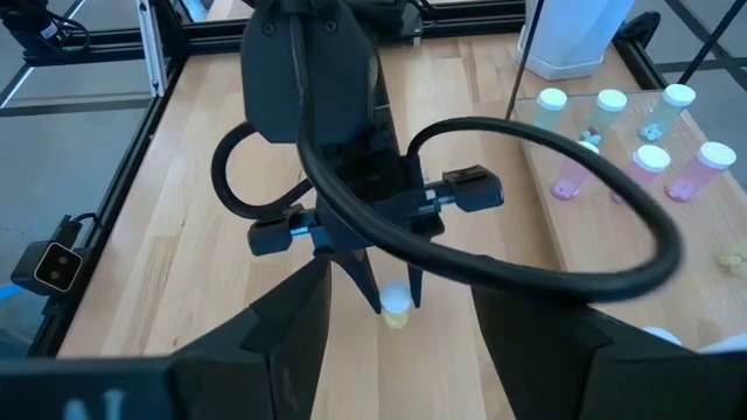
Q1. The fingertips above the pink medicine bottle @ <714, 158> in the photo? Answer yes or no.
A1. no

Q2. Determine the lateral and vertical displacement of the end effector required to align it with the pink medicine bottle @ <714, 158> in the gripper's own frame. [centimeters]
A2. right by 28.9 cm / down by 2.2 cm

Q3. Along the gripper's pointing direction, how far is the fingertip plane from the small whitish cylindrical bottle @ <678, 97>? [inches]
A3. 11.6 in

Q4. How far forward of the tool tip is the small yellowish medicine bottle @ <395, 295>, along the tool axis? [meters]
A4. 0.160 m

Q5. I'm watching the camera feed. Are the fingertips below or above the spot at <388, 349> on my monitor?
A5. above

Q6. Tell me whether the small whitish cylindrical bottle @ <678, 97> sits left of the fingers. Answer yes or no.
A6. no

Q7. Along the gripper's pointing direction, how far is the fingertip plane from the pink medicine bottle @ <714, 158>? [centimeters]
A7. 22.5 cm

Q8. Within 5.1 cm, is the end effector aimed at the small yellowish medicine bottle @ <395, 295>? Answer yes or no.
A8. no

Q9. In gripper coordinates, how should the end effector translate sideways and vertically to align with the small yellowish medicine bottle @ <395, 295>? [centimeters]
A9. right by 0.7 cm / down by 11.9 cm

